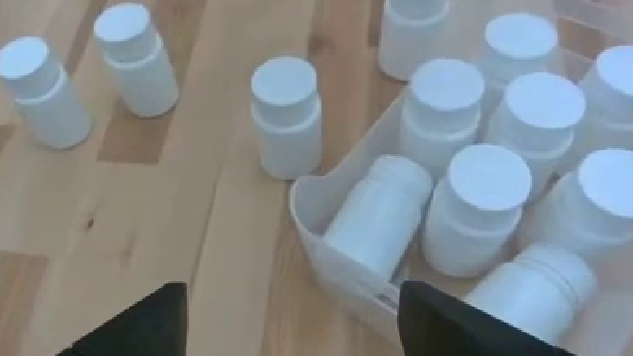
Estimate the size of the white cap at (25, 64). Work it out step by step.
Actual size ≈ 3.9 cm
Opposite edges: (8, 42), (46, 91)
Apparent size = √((46 − 8)² + (91 − 42)²) = 62 px
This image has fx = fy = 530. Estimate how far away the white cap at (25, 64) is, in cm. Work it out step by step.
Depth = focal length × actual size / apparent size = 530 × 3.9 / 62 = 33.3 cm
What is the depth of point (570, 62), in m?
0.352
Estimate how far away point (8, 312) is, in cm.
31.4
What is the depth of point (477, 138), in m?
0.279
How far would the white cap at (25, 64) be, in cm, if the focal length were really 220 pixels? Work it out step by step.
Depth = focal length × actual size / apparent size = 220 × 3.9 / 62 = 13.8 cm
